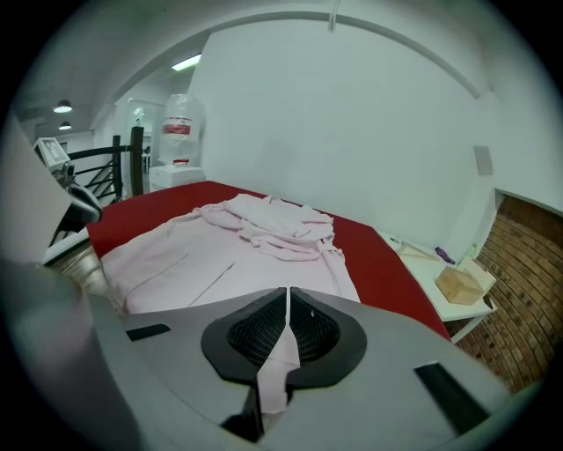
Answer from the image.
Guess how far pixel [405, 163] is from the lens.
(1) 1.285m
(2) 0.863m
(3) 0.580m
3
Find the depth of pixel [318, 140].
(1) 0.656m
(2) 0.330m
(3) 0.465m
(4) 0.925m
1
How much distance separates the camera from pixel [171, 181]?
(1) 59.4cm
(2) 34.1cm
1
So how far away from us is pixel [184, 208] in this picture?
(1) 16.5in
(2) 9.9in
1
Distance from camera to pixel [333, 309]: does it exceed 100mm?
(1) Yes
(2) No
2
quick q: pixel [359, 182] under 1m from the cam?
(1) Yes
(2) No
1
